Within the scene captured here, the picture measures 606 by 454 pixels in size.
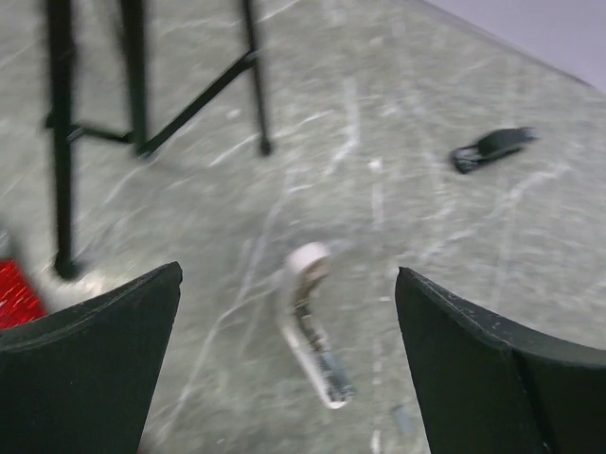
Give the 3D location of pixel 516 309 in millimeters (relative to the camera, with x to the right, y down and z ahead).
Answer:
(272, 102, 465)

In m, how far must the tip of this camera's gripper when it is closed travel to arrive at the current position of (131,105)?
0.205

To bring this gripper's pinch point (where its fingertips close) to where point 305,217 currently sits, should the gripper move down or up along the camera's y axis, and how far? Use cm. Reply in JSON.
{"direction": "up", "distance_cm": 3.1}

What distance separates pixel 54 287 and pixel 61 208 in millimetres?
101

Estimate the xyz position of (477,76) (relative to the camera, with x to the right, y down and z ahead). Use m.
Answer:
(0.277, -0.242, 0.579)

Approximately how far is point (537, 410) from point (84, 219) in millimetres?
344

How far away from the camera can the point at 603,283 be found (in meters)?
0.542

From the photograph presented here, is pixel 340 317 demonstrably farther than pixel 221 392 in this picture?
Yes

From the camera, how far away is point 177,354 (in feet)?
1.027

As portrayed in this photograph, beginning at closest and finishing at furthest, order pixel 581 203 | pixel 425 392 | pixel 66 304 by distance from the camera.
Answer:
pixel 425 392 → pixel 66 304 → pixel 581 203

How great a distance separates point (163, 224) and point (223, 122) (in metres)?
0.130

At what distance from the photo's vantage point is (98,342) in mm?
90

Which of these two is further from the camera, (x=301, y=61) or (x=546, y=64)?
(x=546, y=64)

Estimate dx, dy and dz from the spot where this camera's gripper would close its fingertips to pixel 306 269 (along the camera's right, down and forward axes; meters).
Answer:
(0.009, 0.010, 0.110)

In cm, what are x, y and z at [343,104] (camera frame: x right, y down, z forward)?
(5.2, -15.6, 46.1)

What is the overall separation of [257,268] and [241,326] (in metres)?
0.057

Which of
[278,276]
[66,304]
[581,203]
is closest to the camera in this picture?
[66,304]

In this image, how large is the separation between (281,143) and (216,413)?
10.85 inches

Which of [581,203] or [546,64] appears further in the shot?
[546,64]

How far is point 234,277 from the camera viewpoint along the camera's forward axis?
34.9cm

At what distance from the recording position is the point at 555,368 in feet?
0.182

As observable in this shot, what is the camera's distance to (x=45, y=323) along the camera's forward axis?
8.6 cm

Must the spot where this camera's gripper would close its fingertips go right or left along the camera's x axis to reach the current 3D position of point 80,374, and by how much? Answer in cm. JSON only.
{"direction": "left", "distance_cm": 4.4}

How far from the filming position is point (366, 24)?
1.711ft

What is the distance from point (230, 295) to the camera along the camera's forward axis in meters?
0.343

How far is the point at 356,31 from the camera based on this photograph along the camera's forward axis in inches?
20.07

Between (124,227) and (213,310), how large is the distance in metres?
0.108
